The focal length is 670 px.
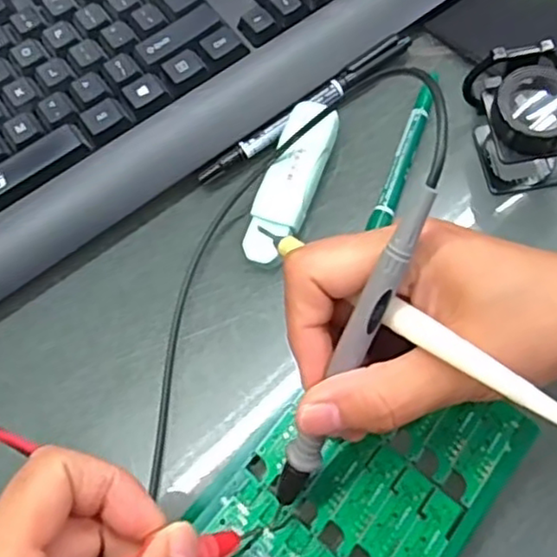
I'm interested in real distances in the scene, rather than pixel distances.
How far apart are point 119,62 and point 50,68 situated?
36 mm

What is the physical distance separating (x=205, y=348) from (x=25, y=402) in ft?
0.27

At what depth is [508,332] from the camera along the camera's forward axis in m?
0.22

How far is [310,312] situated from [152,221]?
14.7 cm

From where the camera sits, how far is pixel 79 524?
0.761 feet

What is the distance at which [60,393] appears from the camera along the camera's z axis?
1.051 ft

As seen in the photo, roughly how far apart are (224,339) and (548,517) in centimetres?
15.5

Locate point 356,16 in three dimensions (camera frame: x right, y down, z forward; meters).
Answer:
(0.044, -0.148, 0.357)

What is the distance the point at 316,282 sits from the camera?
22.5 cm

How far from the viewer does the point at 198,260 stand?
0.33m

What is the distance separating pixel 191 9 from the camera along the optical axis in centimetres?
35.4

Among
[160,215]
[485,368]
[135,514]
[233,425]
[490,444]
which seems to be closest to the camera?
[485,368]

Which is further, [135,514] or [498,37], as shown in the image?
[498,37]

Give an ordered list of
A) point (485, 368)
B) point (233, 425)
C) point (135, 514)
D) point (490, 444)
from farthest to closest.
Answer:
point (233, 425) → point (490, 444) → point (135, 514) → point (485, 368)

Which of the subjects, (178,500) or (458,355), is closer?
(458,355)

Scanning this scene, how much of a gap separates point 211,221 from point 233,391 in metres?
0.08

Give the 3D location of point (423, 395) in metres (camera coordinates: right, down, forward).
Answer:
(0.047, 0.037, 0.221)

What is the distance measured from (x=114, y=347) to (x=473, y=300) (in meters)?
0.18

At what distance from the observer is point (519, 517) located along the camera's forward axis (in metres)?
0.28

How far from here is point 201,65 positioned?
0.34m

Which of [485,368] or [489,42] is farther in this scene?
[489,42]

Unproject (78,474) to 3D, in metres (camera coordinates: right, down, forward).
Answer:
(-0.061, 0.059, 0.225)

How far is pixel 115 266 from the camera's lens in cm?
34.3
